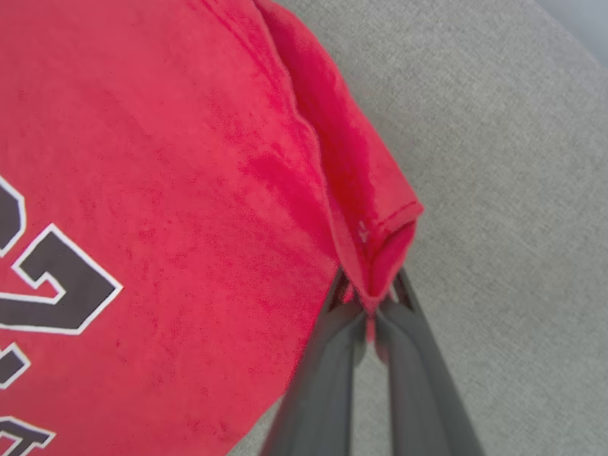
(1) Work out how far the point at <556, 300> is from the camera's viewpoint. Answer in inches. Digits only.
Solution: 7.1
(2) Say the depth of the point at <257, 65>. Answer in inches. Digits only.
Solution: 7.0
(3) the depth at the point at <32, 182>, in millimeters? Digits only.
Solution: 189
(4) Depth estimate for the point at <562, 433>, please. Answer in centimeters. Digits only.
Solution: 18.3
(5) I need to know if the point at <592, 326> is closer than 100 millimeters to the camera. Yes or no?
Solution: No
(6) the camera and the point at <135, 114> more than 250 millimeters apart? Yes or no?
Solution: No
